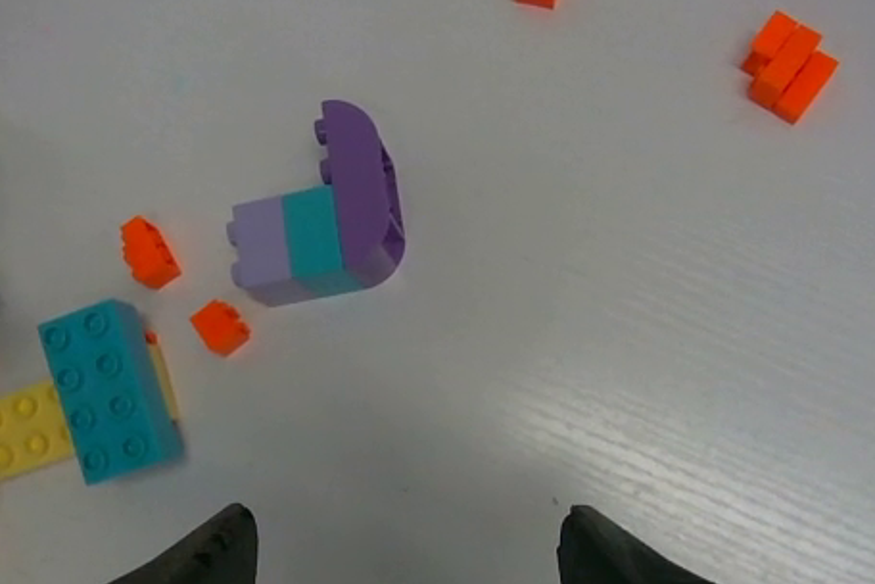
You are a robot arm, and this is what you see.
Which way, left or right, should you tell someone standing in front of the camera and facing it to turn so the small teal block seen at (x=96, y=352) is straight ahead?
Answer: right
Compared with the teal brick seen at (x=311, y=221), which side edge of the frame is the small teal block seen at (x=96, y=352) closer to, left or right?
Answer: left
